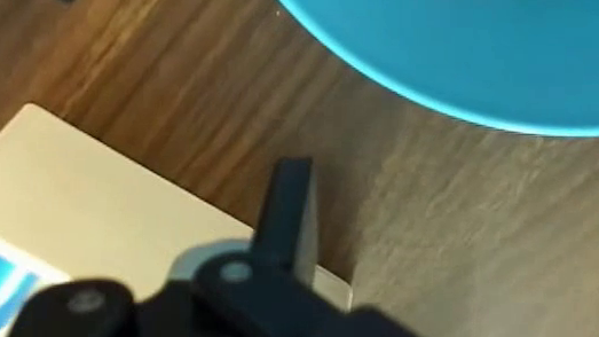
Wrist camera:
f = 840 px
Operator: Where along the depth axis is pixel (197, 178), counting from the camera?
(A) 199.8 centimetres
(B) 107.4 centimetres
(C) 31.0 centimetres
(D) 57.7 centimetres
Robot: (C)
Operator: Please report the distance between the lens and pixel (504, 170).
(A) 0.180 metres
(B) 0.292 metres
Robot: (B)
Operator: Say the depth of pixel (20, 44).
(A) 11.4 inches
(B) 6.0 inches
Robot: (A)
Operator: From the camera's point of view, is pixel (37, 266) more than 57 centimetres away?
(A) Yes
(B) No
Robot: (B)
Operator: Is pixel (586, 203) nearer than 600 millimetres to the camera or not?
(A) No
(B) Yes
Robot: (B)
